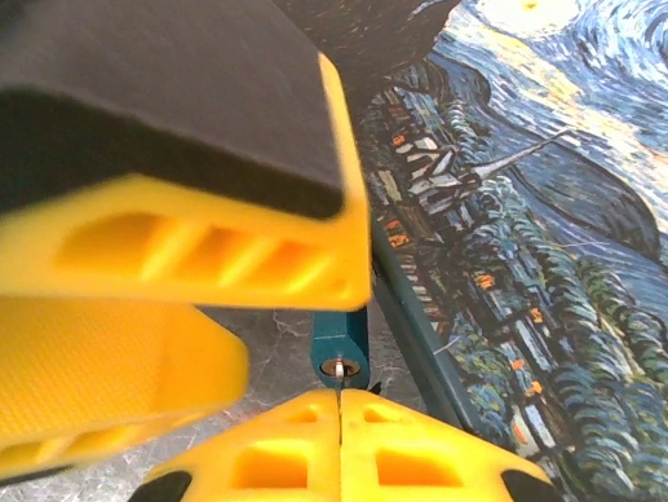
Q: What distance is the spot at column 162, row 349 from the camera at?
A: 9.4cm
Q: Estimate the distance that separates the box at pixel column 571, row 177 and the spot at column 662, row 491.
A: 5.4cm
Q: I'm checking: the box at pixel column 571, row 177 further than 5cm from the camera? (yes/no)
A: Yes
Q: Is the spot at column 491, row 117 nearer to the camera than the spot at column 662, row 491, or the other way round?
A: The spot at column 662, row 491
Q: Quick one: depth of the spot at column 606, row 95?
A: 10.4cm
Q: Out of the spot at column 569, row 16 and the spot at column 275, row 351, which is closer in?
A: The spot at column 569, row 16
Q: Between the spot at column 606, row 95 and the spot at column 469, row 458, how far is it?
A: 8.0cm
